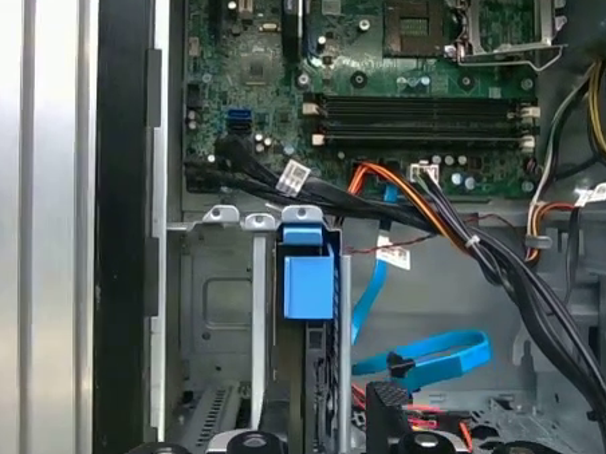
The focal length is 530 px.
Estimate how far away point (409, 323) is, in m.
0.384
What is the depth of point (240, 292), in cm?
37.8
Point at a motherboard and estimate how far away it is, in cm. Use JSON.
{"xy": [364, 18], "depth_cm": 37.0}
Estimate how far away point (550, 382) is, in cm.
35.3
